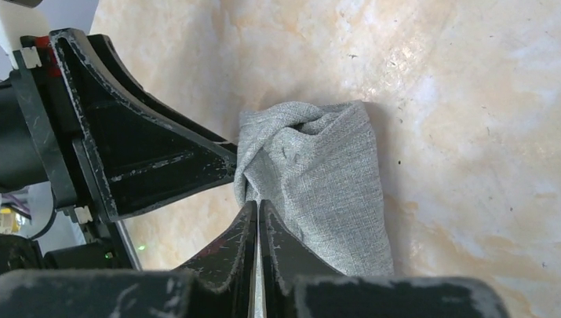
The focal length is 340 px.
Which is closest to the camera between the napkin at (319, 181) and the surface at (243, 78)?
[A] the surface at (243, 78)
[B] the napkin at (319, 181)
B
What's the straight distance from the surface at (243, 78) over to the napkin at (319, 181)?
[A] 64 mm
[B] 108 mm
B
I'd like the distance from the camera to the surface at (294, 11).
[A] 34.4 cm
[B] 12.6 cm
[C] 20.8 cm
C
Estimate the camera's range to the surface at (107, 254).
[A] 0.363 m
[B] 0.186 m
A
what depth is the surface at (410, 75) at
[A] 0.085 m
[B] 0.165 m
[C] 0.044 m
B
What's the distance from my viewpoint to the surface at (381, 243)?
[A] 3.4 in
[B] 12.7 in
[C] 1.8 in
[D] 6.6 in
D
